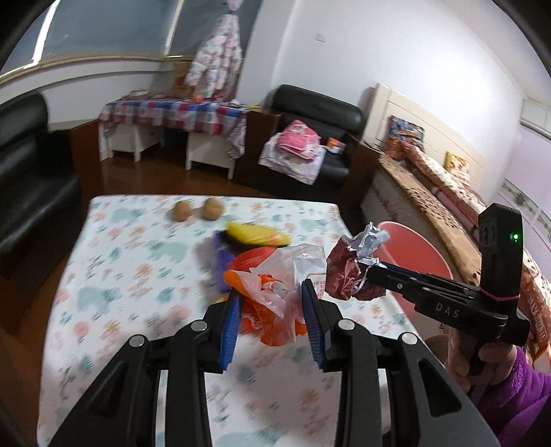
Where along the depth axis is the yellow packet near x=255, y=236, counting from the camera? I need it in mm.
approximately 259 millimetres
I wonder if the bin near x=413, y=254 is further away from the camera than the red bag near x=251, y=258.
yes
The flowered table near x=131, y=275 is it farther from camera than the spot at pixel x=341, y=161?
no
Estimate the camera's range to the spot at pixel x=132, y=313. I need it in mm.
approximately 191 millimetres
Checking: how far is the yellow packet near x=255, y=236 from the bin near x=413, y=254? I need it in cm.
approximately 43.8 centimetres
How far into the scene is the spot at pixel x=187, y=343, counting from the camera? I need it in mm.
approximately 63 millimetres
